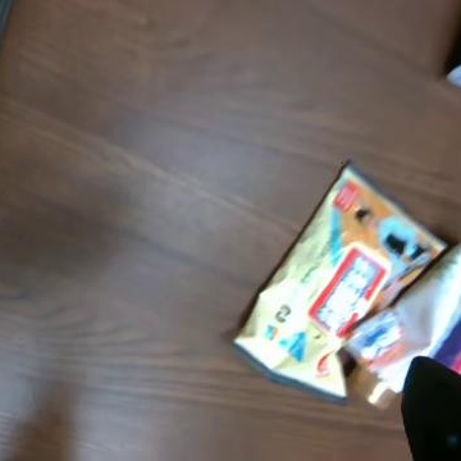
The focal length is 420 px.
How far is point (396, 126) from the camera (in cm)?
44.6
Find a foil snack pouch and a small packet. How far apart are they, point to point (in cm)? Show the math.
Foil snack pouch: at (363, 250), depth ≈ 42.0 cm
Small packet: at (402, 333), depth ≈ 40.3 cm
Offset across the image ≈ 8.7 cm
Depth offset = 42.0 − 40.3 = 1.7 cm
Total distance = √(offset across the image² + depth offset²) = √(8.7² + 1.7²) = 8.9 cm
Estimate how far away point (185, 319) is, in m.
0.430
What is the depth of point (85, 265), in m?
0.405
